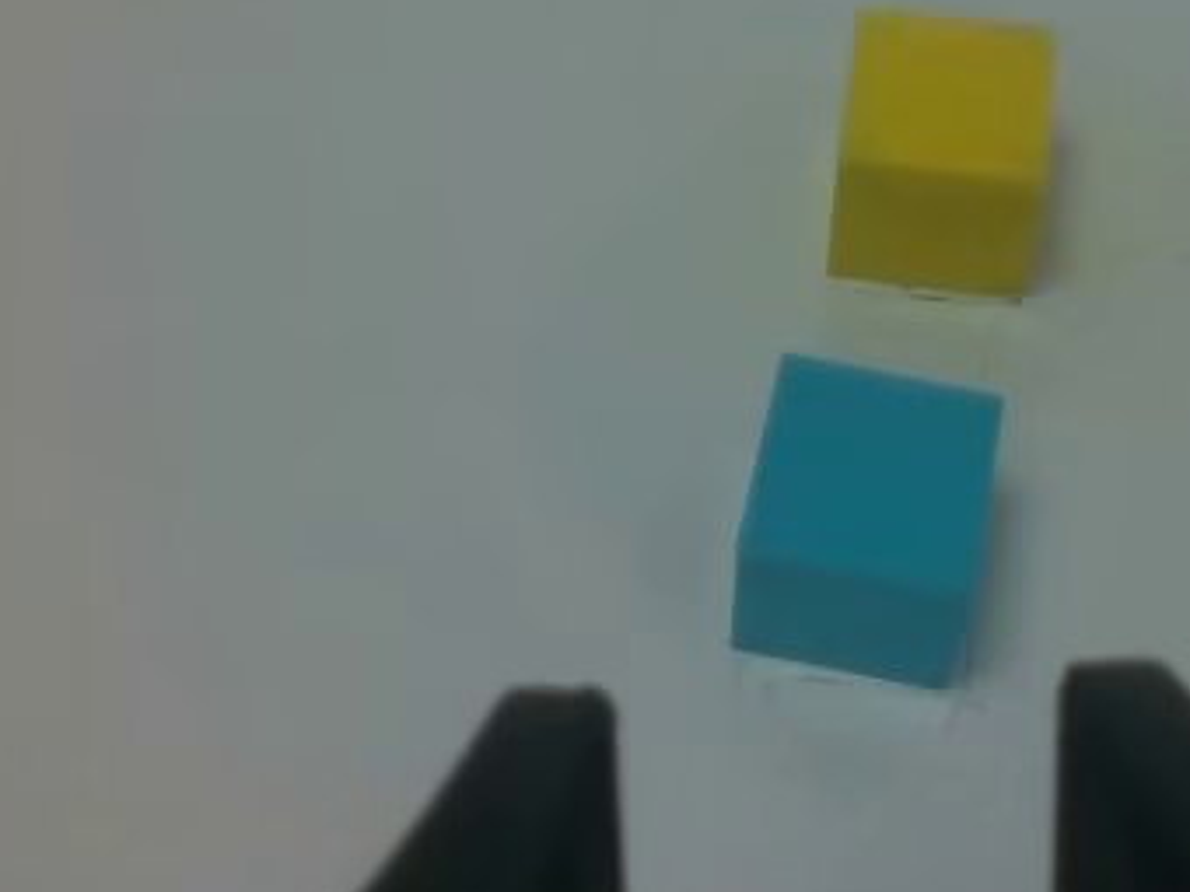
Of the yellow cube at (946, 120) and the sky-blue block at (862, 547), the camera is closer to the sky-blue block.
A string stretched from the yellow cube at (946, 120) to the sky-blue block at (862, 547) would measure 10 cm.
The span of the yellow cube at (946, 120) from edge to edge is 4 cm.
